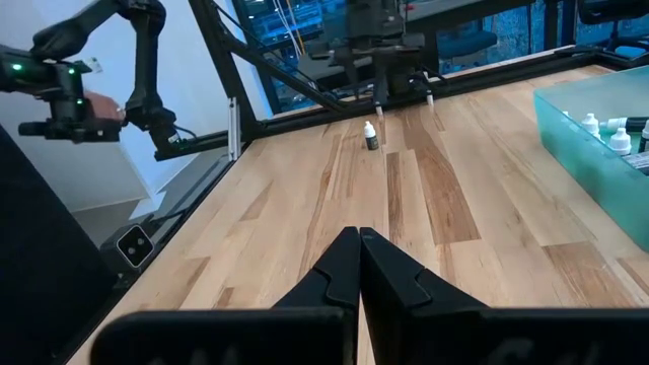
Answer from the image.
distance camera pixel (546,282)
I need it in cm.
Close to 24.4 centimeters.
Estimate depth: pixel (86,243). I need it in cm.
Close to 43.4 centimeters.
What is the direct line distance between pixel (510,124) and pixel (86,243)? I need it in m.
Just about 0.615 meters.
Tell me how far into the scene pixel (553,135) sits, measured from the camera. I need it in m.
Maybe 0.366 meters.
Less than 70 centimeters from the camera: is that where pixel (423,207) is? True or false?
true
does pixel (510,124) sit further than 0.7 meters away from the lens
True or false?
false
